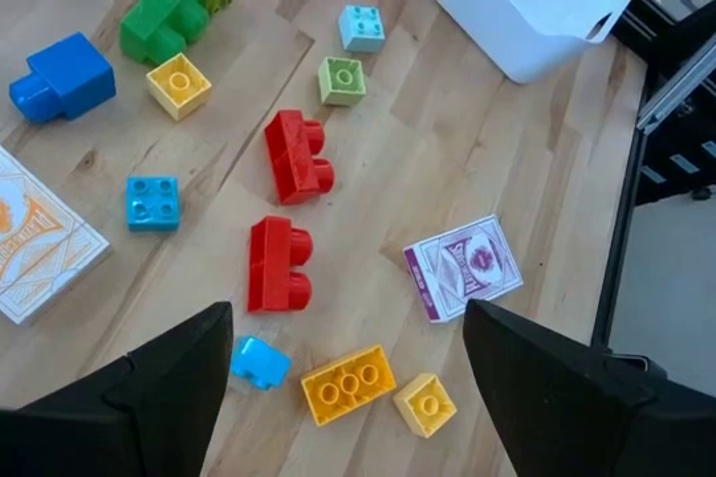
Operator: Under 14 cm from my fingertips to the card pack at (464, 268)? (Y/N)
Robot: N.
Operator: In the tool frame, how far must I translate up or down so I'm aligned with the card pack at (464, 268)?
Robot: Down by 8.4 cm.
